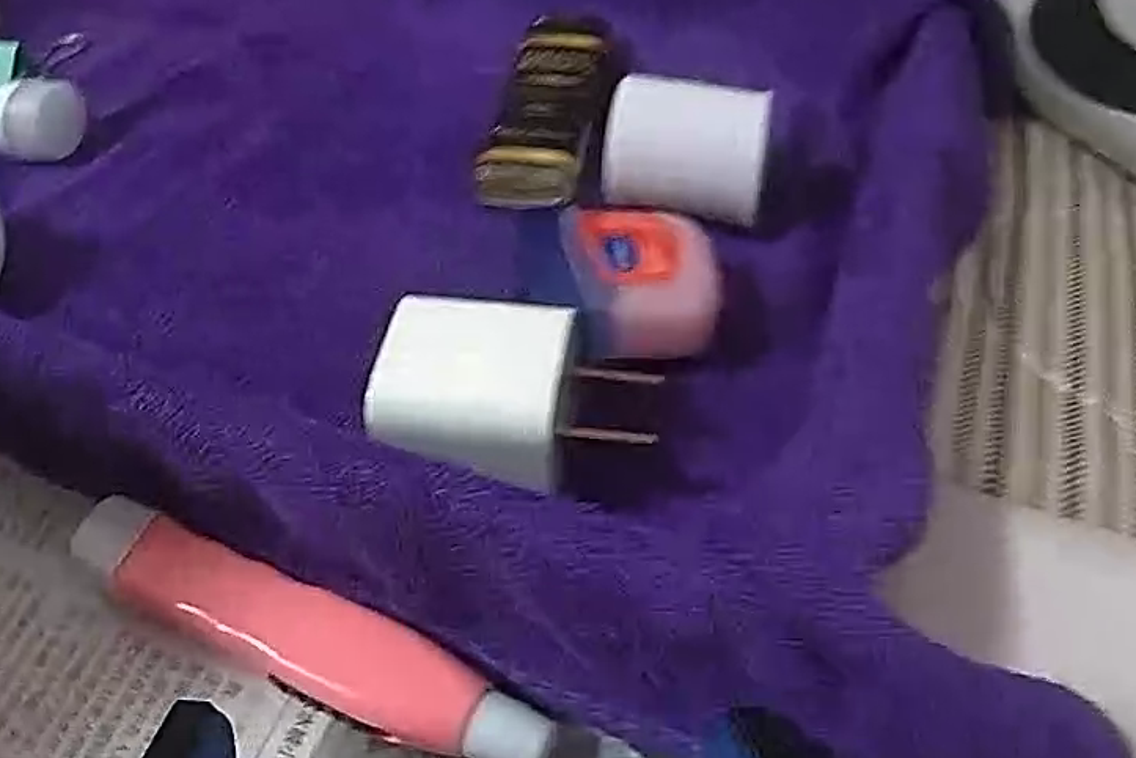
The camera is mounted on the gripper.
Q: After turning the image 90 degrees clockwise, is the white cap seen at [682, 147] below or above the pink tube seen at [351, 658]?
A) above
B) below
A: B) below
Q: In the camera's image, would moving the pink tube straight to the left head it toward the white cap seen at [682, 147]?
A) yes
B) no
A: B) no
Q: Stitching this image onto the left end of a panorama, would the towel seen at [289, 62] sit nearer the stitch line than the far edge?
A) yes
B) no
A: B) no
